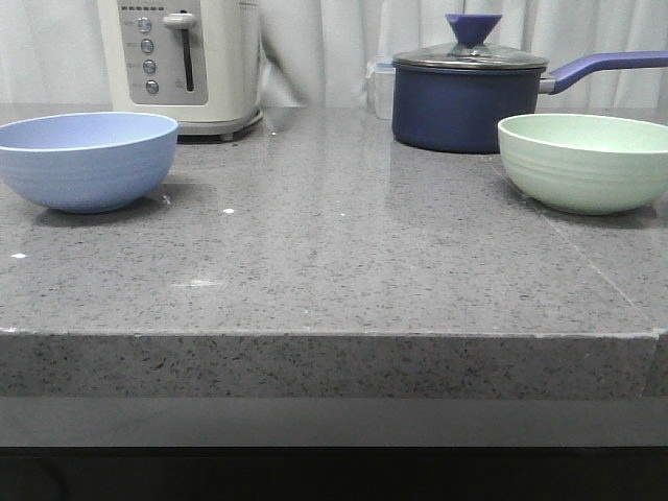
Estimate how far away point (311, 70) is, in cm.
84.8
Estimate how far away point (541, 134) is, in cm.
45.1
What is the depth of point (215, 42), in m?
0.54
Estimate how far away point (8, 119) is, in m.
0.86
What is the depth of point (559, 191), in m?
0.36
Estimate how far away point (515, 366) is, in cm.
25.0
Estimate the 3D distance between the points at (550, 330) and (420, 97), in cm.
36.0
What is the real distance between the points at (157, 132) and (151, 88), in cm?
14.4
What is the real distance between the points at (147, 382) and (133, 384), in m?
0.008
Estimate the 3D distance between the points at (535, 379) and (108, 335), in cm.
20.9
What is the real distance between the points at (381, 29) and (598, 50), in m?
0.36
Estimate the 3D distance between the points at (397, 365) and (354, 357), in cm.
2.1
